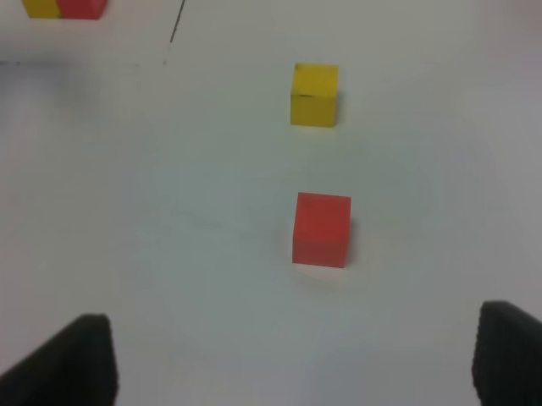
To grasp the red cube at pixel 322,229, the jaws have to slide right.
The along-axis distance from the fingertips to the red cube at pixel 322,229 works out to 234 mm.
